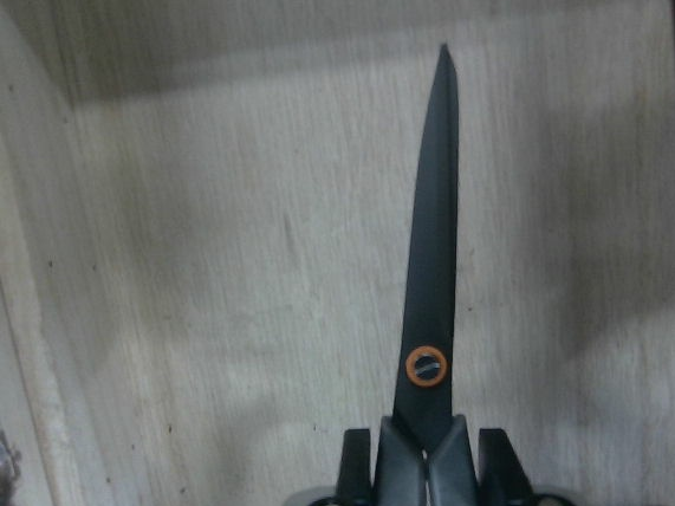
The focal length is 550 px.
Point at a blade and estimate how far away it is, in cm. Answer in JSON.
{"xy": [421, 407], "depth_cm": 13.9}
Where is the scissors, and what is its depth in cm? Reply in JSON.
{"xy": [423, 465], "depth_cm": 13.7}
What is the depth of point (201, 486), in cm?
20.1
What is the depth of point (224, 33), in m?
0.175
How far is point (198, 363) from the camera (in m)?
0.193
